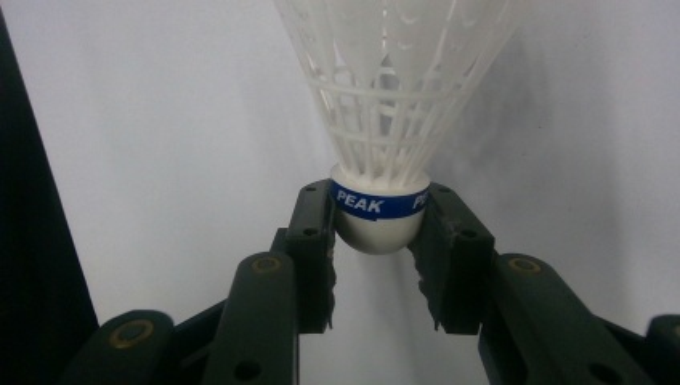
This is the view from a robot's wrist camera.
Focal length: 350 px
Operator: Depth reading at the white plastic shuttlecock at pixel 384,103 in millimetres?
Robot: ~58 mm
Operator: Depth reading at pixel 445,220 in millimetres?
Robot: ~76 mm
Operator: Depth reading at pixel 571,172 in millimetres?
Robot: ~127 mm
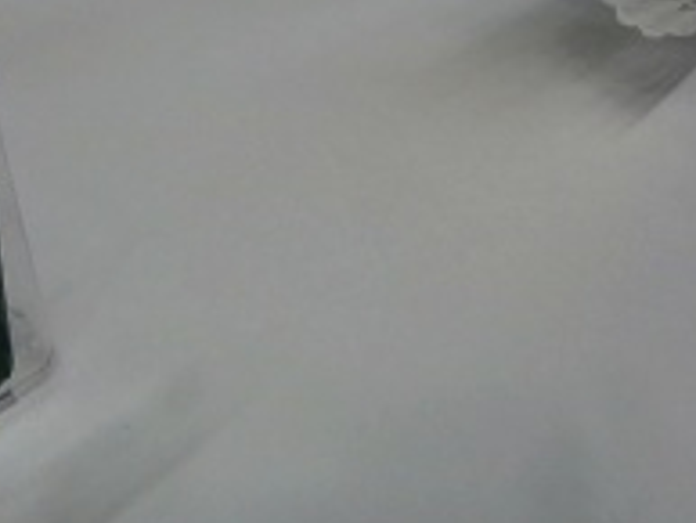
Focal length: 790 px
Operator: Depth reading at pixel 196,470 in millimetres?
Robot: ~170 mm
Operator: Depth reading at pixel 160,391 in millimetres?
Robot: ~185 mm
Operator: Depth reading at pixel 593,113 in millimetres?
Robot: ~293 mm
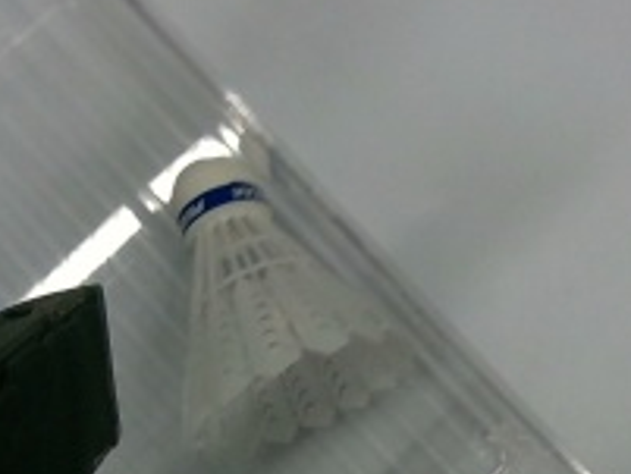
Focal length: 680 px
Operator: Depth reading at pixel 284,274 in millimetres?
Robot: ~214 mm
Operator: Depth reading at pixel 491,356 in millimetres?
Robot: ~206 mm
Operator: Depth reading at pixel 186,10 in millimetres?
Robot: ~228 mm
